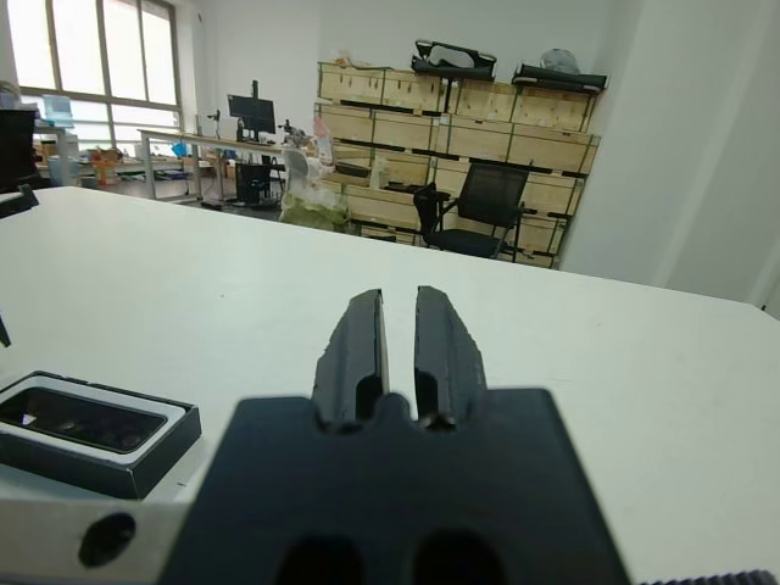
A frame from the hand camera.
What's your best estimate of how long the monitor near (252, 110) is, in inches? 16.7 inches
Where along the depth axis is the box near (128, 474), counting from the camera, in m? 0.161 meters
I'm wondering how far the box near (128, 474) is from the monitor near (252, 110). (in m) 4.071 meters
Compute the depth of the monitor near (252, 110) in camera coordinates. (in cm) 345.1 centimeters
